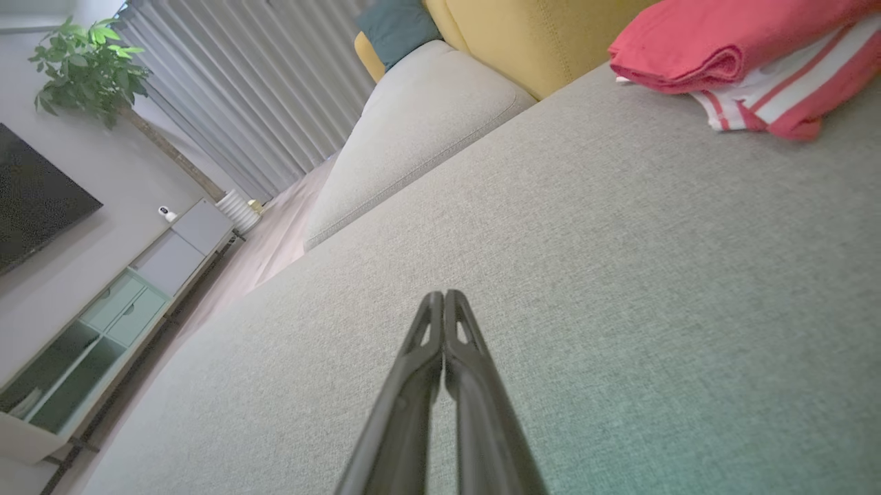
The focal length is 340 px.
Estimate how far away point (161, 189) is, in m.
2.872
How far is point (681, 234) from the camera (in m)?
0.165
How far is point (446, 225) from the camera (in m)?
0.287
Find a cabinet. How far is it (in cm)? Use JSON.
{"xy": [123, 295], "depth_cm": 198.0}
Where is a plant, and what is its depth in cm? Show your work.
Position in the image: (89, 62)
Opposite edges: (88, 27), (89, 117)
Size in the image = √((89 - 88)² + (117 - 27)²) = 90 px
Physical size ≈ 68.0 cm
Depth = focal length · physical size / size in the image = 340 · 68.0 / 90 = 256.9 cm
